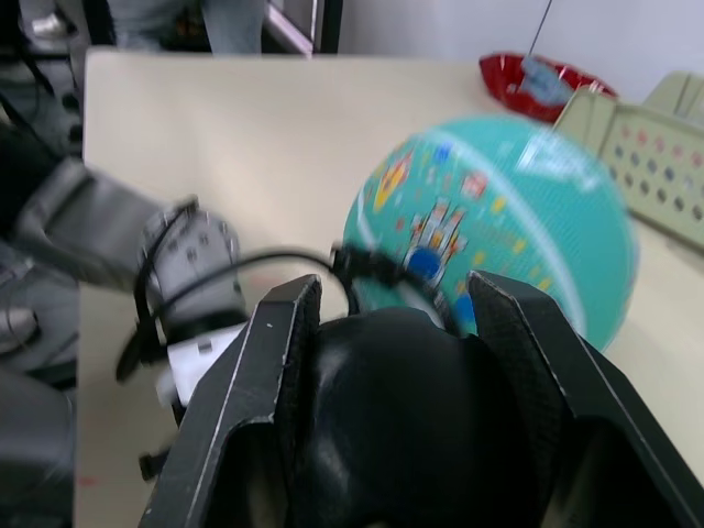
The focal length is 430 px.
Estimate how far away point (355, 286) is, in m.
0.203
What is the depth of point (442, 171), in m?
0.211
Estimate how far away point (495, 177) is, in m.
0.200
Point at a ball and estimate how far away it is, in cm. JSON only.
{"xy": [495, 195], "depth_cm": 19.6}
